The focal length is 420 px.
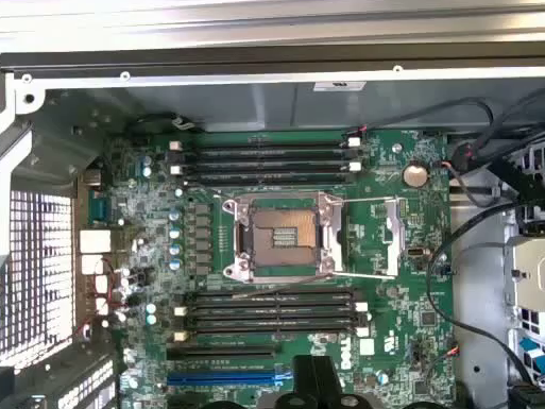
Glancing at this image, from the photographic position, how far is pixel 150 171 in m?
0.355

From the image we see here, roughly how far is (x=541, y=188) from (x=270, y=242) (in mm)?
214

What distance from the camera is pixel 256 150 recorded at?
14.17 inches

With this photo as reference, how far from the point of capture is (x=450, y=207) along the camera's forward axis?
35.9cm

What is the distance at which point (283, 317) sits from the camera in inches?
13.86

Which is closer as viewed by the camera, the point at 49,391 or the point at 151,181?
the point at 49,391

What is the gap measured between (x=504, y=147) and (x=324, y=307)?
0.202 m

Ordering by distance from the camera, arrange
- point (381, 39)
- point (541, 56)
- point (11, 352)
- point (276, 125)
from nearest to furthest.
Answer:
point (541, 56)
point (11, 352)
point (276, 125)
point (381, 39)

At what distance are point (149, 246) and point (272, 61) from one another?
0.213 meters

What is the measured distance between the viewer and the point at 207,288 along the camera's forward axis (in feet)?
1.168

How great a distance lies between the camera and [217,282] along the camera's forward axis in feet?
1.169

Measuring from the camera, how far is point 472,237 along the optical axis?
362 mm

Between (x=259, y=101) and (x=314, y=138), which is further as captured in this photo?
(x=314, y=138)

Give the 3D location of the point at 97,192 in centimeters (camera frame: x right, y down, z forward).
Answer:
(-15.0, -1.0, 35.9)

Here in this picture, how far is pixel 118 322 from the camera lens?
0.356m

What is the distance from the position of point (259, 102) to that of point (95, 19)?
8.63 inches

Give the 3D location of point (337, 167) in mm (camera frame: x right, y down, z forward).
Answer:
(55, -32, 357)

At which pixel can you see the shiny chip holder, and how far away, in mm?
[282,238], 356 mm
